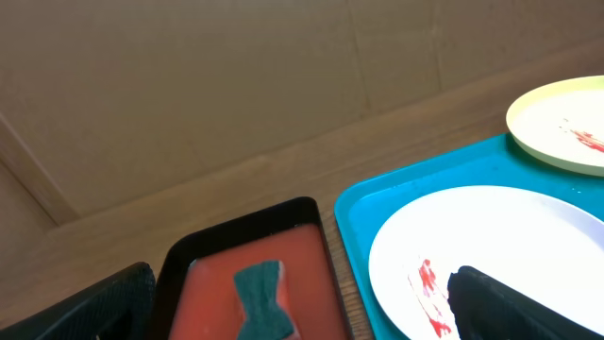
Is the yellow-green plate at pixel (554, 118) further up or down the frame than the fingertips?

up

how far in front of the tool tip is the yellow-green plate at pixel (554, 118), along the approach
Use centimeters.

29.7 cm

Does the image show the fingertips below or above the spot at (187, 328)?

above

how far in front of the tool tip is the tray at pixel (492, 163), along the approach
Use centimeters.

26.5 cm

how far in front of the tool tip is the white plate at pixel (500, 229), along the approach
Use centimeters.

15.8 cm

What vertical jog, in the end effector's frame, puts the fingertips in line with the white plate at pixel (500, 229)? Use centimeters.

down 10.0 cm

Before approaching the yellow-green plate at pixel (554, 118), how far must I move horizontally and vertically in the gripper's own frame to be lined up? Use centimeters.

right 31.2 cm, then down 3.5 cm

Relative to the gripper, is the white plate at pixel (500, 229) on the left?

no

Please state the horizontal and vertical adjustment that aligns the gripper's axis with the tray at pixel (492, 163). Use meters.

right 0.229 m, then down 0.083 m

